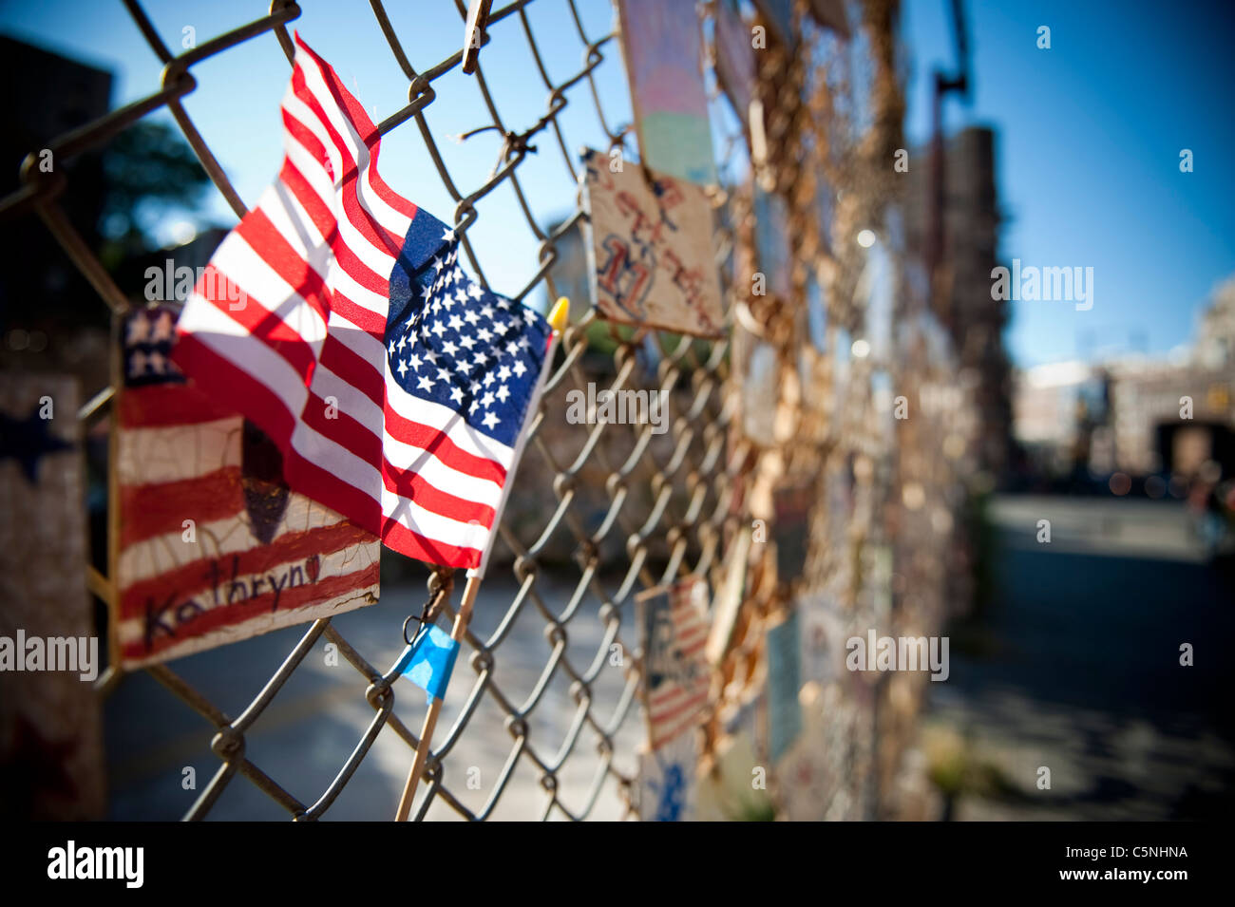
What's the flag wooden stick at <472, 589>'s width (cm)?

0.5 centimeters.

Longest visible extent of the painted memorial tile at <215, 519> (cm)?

10.7 centimeters.

